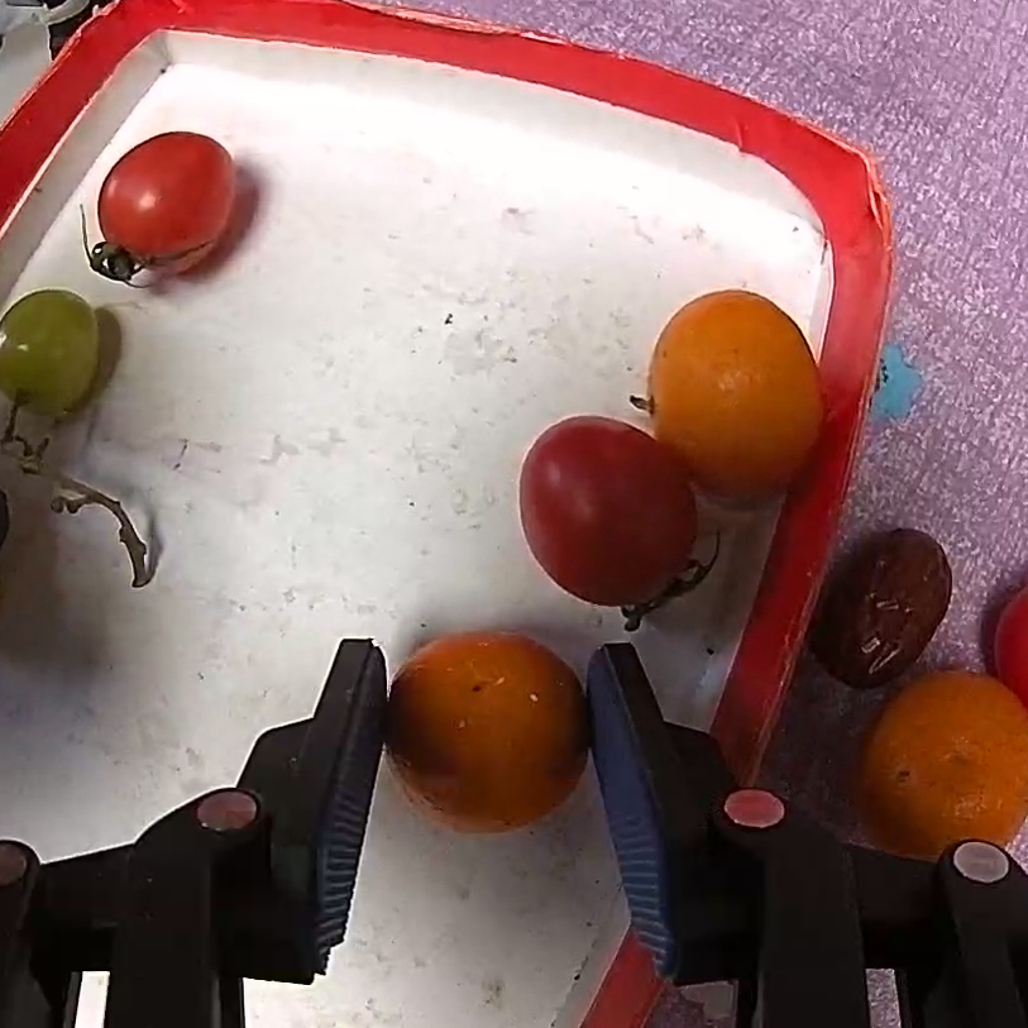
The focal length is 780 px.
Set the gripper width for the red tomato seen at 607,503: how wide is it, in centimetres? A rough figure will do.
approximately 3 cm
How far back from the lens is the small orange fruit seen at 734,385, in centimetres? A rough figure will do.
approximately 12 cm
